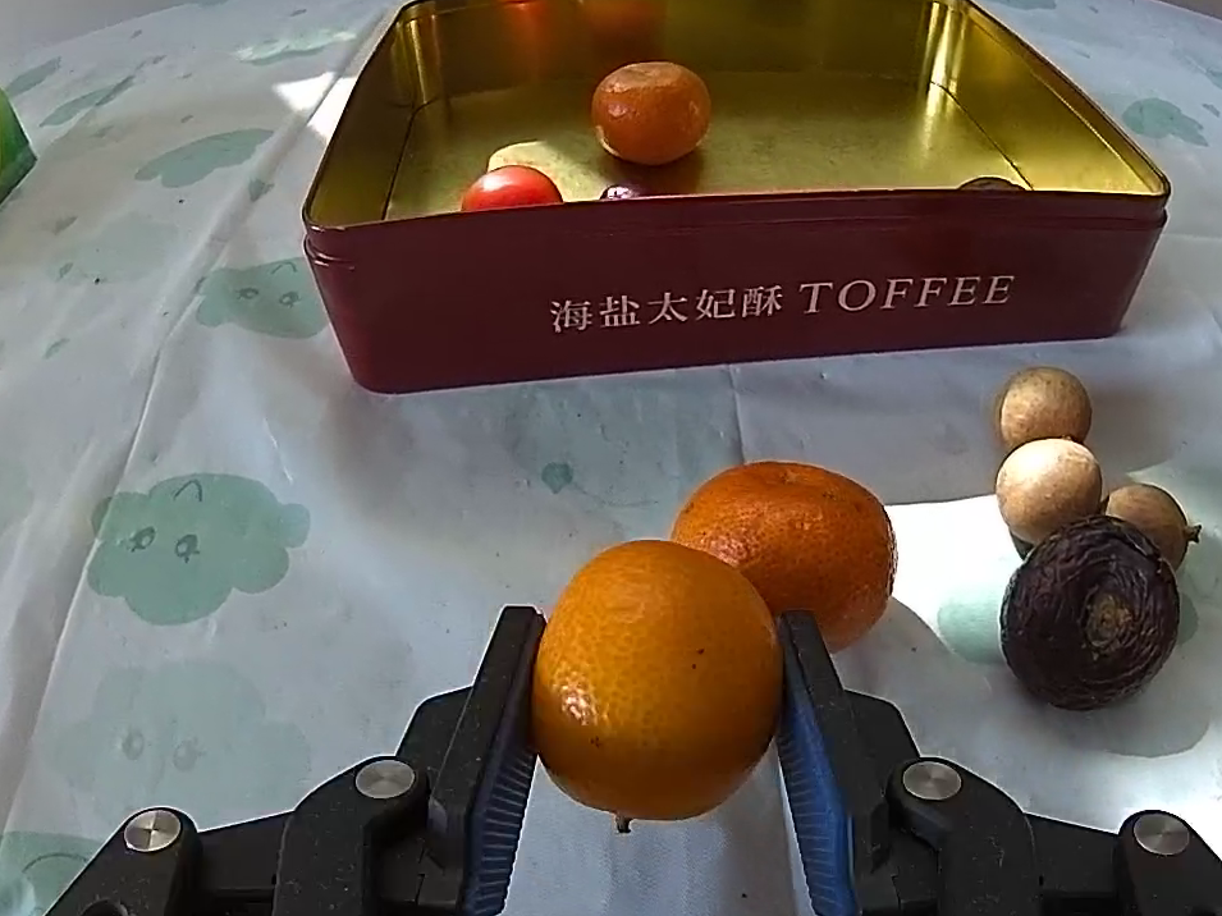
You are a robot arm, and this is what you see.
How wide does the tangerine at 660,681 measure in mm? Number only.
33

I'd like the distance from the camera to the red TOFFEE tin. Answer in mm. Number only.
295

